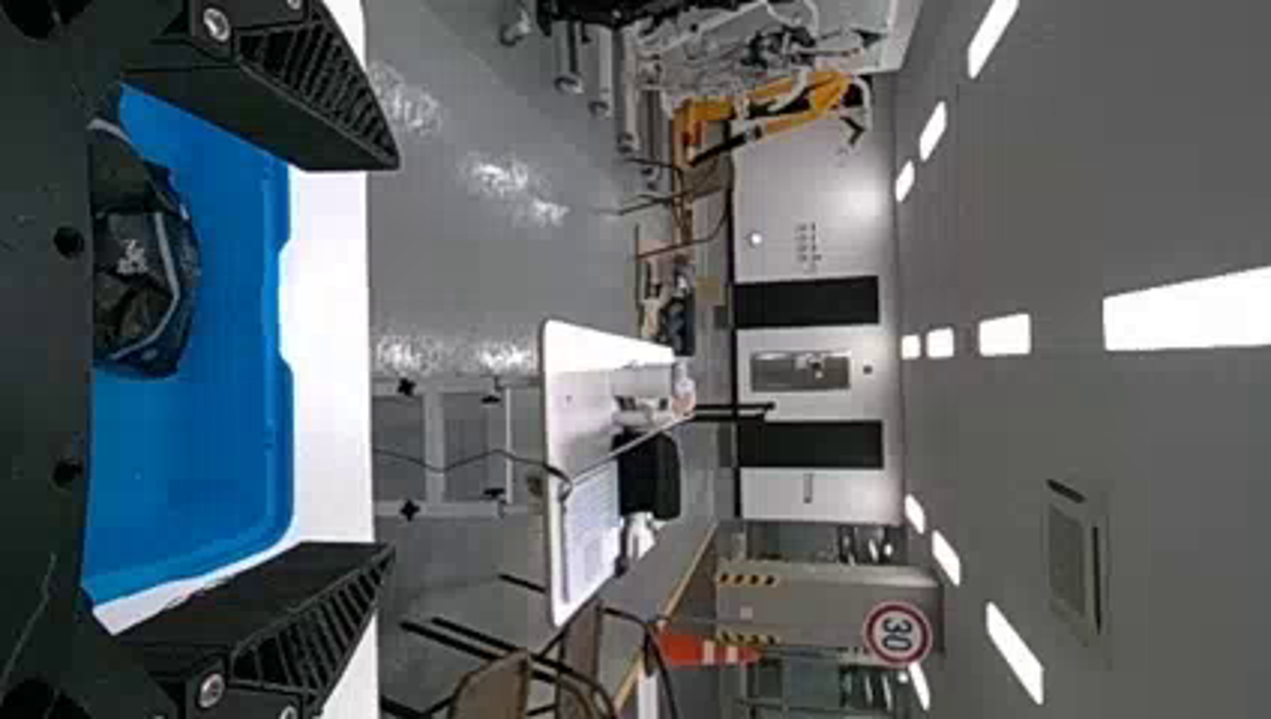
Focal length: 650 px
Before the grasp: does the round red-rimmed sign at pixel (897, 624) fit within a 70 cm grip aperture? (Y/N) Y
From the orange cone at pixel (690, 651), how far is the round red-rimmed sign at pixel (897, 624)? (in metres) 1.483 m
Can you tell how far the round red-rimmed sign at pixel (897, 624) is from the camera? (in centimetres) About 457.5 cm.
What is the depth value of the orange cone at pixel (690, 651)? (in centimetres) 470.4 cm.
